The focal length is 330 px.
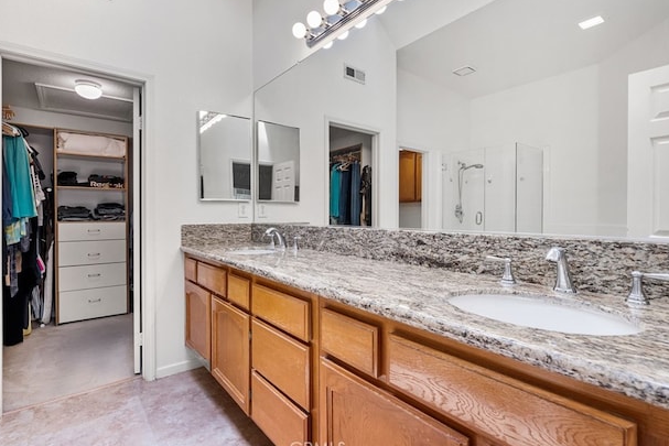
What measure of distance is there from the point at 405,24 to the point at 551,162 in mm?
979

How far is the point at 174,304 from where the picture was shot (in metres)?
2.18

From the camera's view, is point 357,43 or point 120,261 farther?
point 120,261

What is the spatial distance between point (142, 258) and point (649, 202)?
2.45 metres

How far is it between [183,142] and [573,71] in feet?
6.94

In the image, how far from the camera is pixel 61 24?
1779 millimetres

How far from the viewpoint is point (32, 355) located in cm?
242

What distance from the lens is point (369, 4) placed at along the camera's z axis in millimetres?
1679

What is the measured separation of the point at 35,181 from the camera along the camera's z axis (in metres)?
2.86

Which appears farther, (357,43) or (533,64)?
(357,43)

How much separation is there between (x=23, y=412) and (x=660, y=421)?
258 cm

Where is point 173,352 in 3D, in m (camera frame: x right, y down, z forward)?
(-1.09, 0.88, 2.18)

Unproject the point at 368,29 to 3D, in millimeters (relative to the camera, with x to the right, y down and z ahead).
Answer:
(183, -1048, 1766)

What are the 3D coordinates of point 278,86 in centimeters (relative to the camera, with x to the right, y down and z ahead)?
(-41, -98, 234)

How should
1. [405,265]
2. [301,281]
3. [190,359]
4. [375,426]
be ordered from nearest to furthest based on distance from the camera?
1. [375,426]
2. [301,281]
3. [405,265]
4. [190,359]

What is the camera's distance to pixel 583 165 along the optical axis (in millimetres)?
1019

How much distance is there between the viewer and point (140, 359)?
2152 millimetres

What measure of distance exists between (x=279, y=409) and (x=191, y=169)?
1.66 metres

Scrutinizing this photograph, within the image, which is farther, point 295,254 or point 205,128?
point 205,128

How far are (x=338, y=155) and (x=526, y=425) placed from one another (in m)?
1.59

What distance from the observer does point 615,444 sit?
1.52 ft

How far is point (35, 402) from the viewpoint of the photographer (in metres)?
1.81

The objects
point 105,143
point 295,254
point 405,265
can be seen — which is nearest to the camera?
point 405,265
